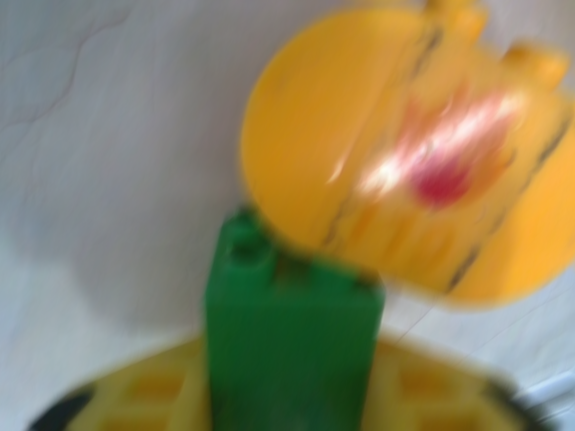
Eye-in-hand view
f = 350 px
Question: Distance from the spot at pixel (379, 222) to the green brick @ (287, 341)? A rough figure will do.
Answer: It comes to 1 inch.

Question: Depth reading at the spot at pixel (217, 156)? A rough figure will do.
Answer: 3 inches from the camera.

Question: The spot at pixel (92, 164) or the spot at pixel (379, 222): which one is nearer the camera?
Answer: The closer one is the spot at pixel (379, 222).

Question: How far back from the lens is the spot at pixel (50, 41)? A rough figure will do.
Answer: About 3 inches from the camera.

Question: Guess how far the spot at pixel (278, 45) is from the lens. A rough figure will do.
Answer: Somewhere near 3 inches.

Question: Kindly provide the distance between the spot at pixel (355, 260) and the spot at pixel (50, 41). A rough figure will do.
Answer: The distance is about 3 inches.

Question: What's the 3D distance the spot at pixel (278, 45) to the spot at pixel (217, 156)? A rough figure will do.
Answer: About 1 inch apart.

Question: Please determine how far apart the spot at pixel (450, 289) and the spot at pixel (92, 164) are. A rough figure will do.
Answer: roughly 3 inches

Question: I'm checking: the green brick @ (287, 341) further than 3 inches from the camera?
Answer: Nope

